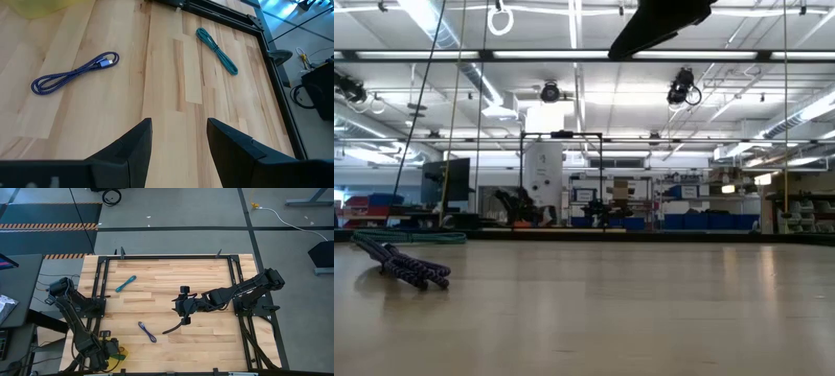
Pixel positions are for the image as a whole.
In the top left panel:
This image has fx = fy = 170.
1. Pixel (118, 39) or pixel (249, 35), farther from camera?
pixel (249, 35)
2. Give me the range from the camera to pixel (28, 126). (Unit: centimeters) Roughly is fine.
~25 centimetres
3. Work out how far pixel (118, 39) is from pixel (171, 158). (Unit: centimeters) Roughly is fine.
~28 centimetres
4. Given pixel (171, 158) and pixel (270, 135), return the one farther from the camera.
pixel (270, 135)
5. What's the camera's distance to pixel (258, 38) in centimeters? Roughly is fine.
~59 centimetres
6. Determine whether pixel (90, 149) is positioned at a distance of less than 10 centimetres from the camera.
no
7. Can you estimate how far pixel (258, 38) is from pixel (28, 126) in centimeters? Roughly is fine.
~68 centimetres
